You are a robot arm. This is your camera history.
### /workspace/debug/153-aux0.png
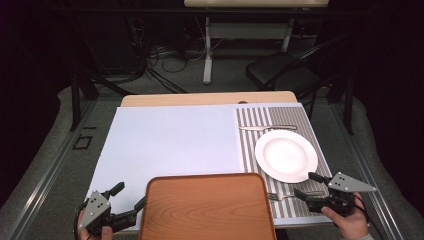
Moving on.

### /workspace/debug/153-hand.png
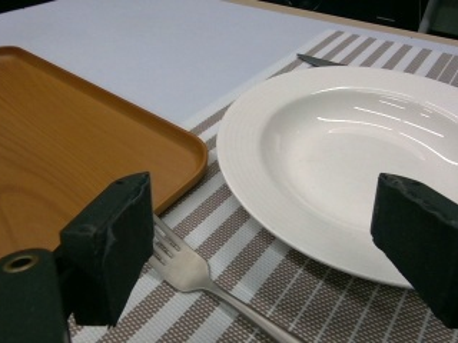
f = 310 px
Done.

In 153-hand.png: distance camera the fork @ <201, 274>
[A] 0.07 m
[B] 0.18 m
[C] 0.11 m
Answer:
[B] 0.18 m
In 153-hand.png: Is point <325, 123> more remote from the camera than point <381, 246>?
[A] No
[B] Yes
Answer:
[B] Yes
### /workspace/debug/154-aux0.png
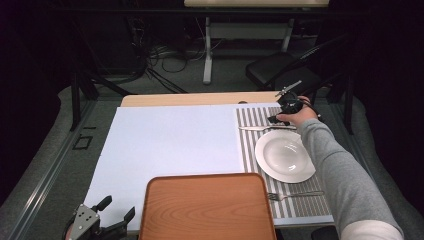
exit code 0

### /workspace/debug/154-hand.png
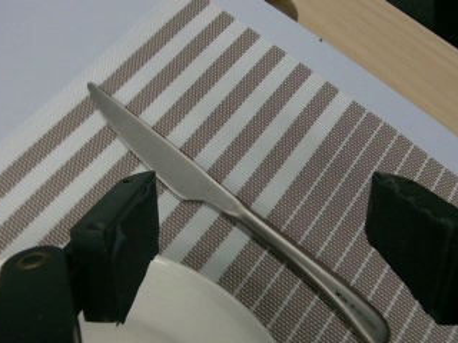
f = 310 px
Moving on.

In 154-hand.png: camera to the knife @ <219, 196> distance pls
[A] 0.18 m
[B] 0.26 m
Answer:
[A] 0.18 m
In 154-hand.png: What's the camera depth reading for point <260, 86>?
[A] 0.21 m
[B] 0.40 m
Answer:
[A] 0.21 m
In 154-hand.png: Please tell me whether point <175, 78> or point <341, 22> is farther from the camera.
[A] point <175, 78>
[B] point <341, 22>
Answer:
[B] point <341, 22>
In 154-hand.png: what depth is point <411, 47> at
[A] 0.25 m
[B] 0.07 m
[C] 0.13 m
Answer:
[A] 0.25 m
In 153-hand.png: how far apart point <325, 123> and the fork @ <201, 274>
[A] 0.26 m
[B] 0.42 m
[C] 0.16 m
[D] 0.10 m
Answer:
[C] 0.16 m
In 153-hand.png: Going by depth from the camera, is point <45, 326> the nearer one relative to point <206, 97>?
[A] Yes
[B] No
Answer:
[A] Yes
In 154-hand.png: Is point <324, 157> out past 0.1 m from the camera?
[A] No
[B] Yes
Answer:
[B] Yes
